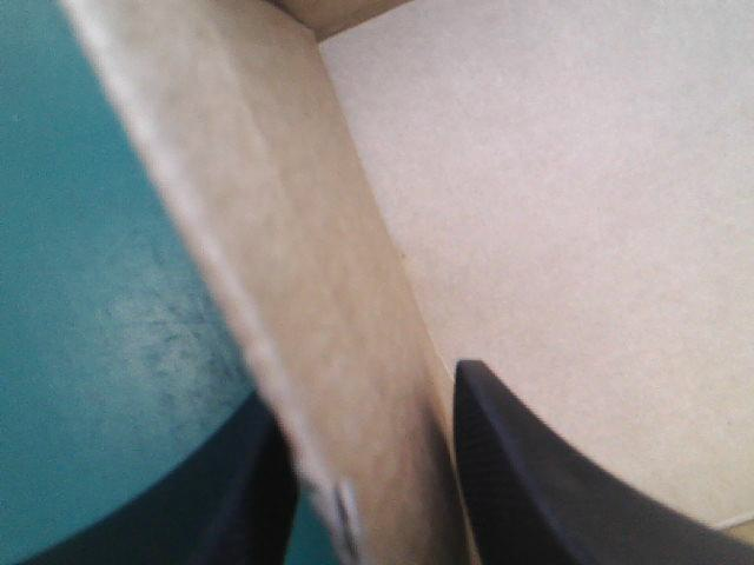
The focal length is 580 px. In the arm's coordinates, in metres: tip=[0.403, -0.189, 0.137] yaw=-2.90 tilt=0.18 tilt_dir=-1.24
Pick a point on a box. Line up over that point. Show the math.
Box: at (503, 183)
Spot straight below the gripper: (379, 406)
Error right in the image ≈ 0.036 m
Error up in the image ≈ 0.042 m
Image right, in the arm's axes = (cos(yaw), sin(yaw)) = (cos(-2.90), sin(-2.90)) = (-0.971, -0.239)
Image up, in the arm's axes = (-sin(yaw), cos(yaw)) = (0.239, -0.971)
Move = error right * image right + error up * image up = 0.036 * (-0.971, -0.239) + 0.042 * (0.239, -0.971) = (-0.025, -0.049) m
Target = tip + move = (0.403, -0.189) + (-0.025, -0.049) = (0.378, -0.238) m
Distance to move = sqrt((-0.025)^2 + (-0.049)^2) = 0.055 m
Lined up to begin with (within 0.02 m)? 0.055 >= 0.02, so no
